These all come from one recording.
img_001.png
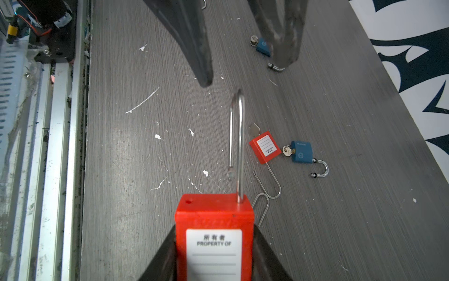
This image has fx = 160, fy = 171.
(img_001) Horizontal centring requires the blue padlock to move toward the left.
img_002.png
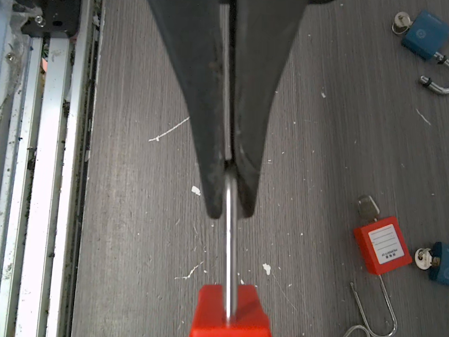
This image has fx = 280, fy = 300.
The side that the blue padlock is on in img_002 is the right.
